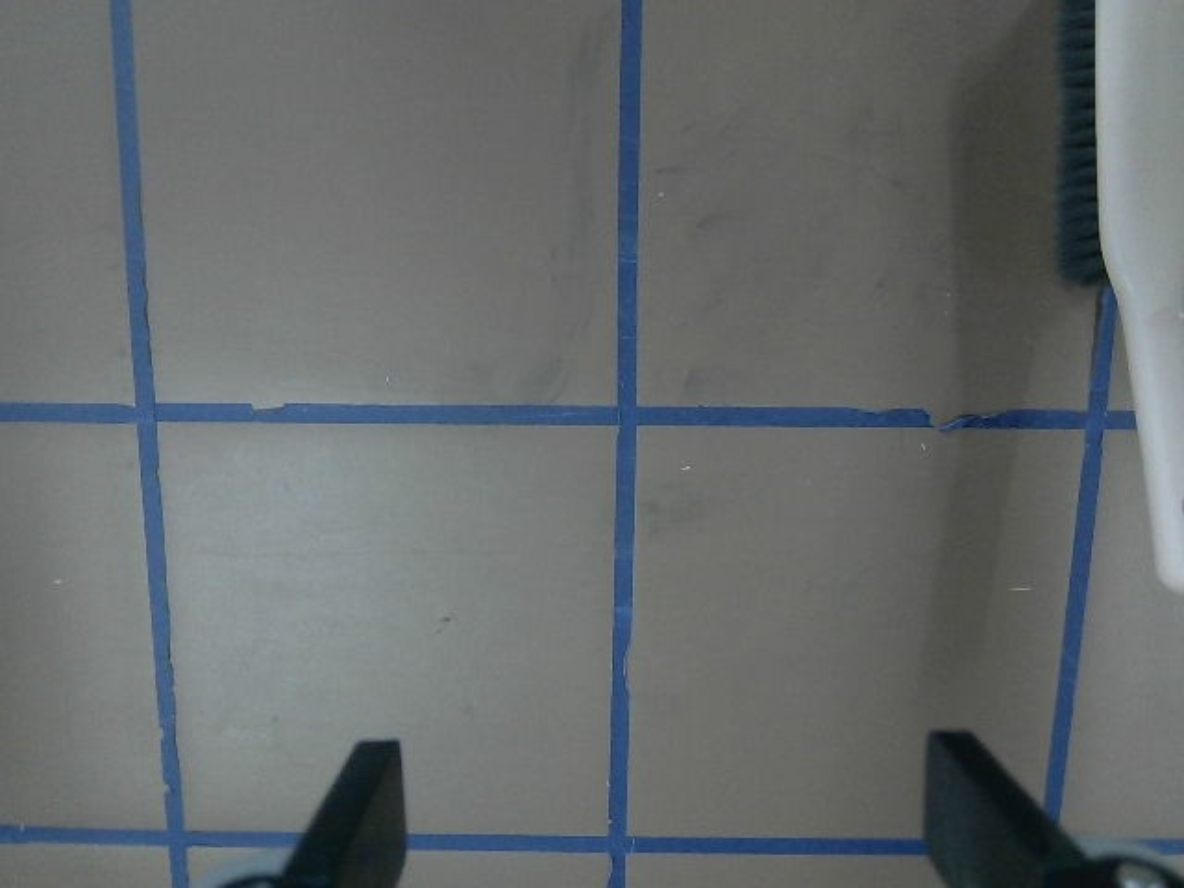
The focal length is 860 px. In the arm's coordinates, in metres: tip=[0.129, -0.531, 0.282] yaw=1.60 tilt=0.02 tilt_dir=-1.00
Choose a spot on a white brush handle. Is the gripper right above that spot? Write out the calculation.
White brush handle: at (1140, 32)
Going straight down, the gripper lands at: (628, 500)
Error right in the image ~ 0.216 m
Error up in the image ~ 0.207 m
Image right, in the arm's axes = (cos(yaw), sin(yaw)) = (cos(1.60), sin(1.60)) = (-0.029, 1.000)
Image up, in the arm's axes = (-sin(yaw), cos(yaw)) = (-1.000, -0.029)
Move = error right * image right + error up * image up = 0.216 * (-0.029, 1.000) + 0.207 * (-1.000, -0.029) = (-0.213, 0.210) m
Goal = tip + move = (0.129, -0.531) + (-0.213, 0.210) = (-0.084, -0.321) m
Distance to move = sqrt((-0.213)**2 + 0.210**2) = 0.299 m
Lined up (within 0.02 m)? 0.299 >= 0.02, so no
